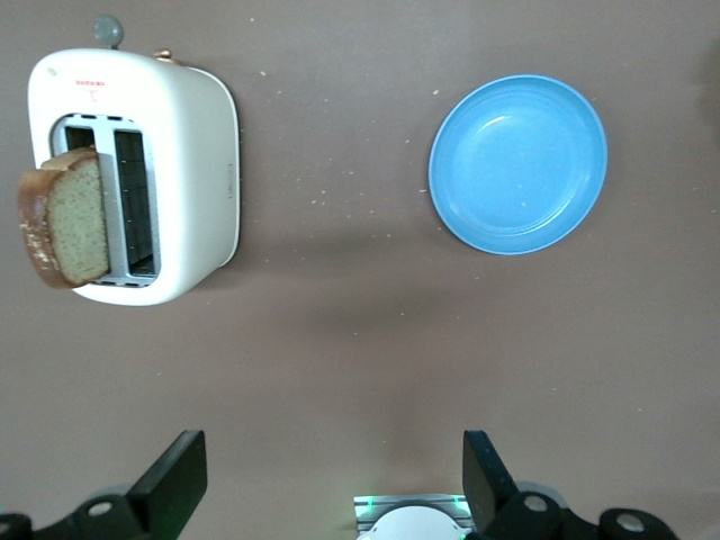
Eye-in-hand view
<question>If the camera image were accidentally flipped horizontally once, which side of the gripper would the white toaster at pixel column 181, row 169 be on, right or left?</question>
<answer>right</answer>
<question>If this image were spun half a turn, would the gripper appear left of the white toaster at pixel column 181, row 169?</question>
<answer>yes</answer>
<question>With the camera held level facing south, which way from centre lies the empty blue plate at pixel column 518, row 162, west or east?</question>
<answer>west</answer>
